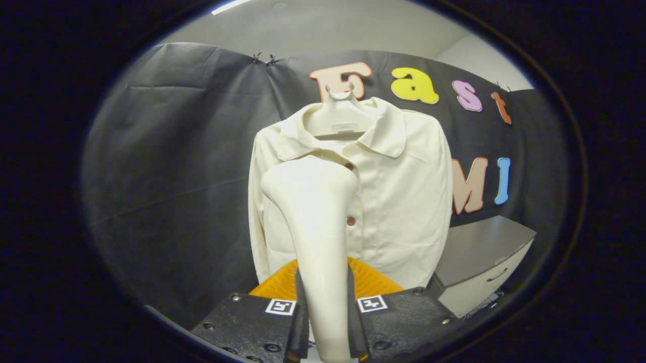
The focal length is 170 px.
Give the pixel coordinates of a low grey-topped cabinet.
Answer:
[479, 261]

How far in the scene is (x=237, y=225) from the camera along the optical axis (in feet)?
1.522

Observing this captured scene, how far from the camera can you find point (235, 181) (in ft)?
1.590

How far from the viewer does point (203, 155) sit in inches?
15.43

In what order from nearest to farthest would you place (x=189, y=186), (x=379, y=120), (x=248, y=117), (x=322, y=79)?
1. (x=379, y=120)
2. (x=189, y=186)
3. (x=248, y=117)
4. (x=322, y=79)

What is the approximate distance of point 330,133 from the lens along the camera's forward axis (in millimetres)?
276

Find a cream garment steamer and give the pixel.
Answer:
(315, 222)

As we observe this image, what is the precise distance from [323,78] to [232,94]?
406 millimetres

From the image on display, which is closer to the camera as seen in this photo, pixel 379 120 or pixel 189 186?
pixel 379 120

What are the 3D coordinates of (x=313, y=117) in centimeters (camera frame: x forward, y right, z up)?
(29.2, -2.8, 15.6)

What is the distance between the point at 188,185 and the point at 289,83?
671mm

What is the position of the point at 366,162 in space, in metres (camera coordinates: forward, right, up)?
(0.259, 0.062, 0.048)

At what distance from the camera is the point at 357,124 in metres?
0.267

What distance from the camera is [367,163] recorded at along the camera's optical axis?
259mm

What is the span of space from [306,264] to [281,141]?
24.5 centimetres

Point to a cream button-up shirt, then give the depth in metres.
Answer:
[398,202], 0.259 metres

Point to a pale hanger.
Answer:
[339,119]

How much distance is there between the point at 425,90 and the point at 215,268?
3.814ft

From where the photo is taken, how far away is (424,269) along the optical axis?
25.1 centimetres

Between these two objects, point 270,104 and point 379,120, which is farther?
point 270,104

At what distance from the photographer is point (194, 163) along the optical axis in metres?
0.366
